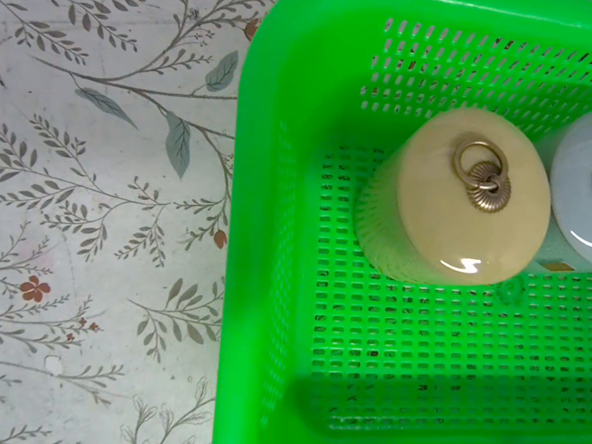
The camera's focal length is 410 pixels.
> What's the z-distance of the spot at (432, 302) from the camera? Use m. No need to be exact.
0.26
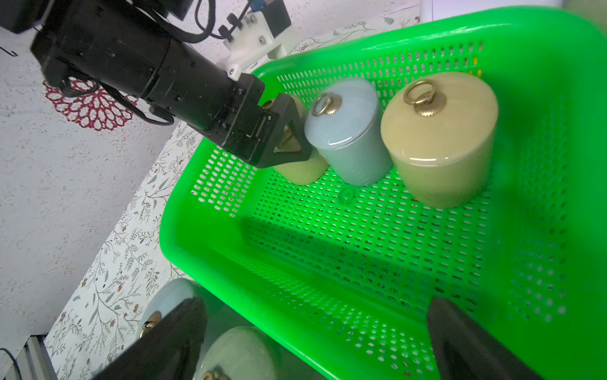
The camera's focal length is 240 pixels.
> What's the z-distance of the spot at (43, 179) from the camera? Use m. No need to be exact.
0.56
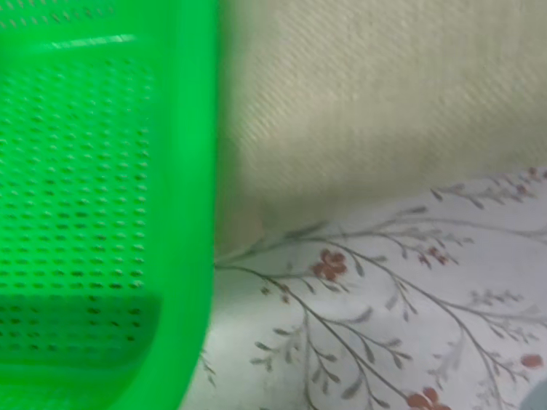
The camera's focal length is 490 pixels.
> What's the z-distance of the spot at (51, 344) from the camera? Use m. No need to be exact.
0.25
